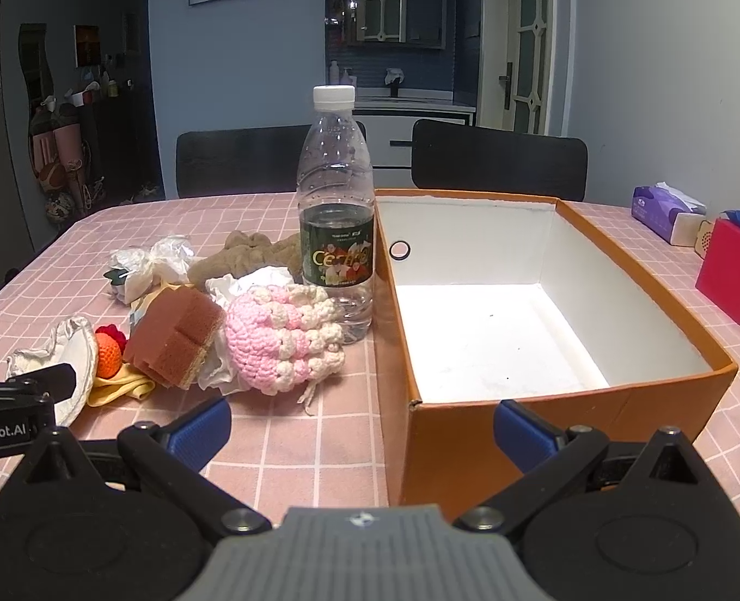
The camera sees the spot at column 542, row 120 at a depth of 4 feet.
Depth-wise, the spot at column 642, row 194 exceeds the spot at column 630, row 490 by 2 feet.
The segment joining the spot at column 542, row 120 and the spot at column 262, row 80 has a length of 4 feet.
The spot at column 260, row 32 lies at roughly 5 feet from the camera.
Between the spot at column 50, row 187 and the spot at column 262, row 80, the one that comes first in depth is the spot at column 262, row 80.
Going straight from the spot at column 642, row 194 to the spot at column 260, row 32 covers 6 feet.
